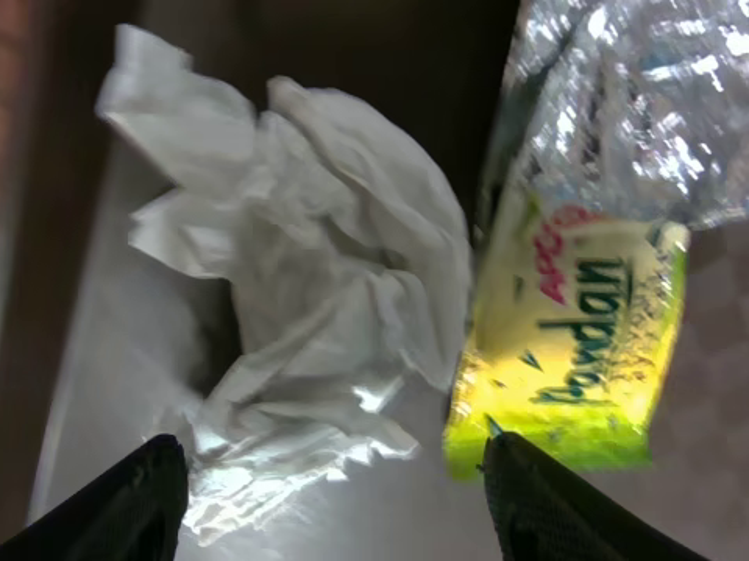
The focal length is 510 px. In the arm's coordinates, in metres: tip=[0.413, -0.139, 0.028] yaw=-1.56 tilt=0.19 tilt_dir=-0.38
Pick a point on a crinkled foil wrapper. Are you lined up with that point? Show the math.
Crinkled foil wrapper: at (662, 123)
Where the gripper would land: (321, 417)
Error right in the image ≈ 0.071 m
Error up in the image ≈ 0.062 m
Image right, in the arm's axes = (cos(yaw), sin(yaw)) = (cos(-1.56), sin(-1.56)) = (0.011, -1.000)
Image up, in the arm's axes = (-sin(yaw), cos(yaw)) = (1.000, 0.011)
Move = error right × image right + error up × image up = 0.071 × (0.011, -1.000) + 0.062 × (1.000, 0.011) = (0.063, -0.070) m
Goal = tip + move = (0.413, -0.139) + (0.063, -0.070) = (0.476, -0.209) m
Distance to move = √(0.063² + (-0.070)²) = 0.094 m
Lined up (within 0.02 m)? 0.094 ≥ 0.02, so no
